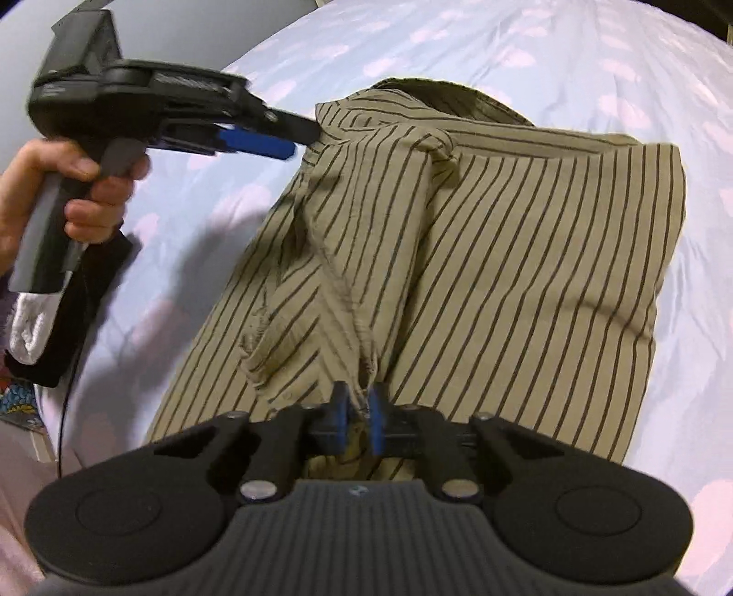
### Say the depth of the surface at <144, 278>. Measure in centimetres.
Roughly 34.9 centimetres.

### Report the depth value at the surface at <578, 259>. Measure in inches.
Roughly 7.3 inches.

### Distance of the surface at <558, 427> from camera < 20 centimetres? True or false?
True.

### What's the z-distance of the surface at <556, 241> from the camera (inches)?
Roughly 7.7 inches.

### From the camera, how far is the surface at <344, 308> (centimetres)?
Roughly 21.1 centimetres.

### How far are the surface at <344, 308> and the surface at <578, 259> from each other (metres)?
Roughly 0.152 metres.

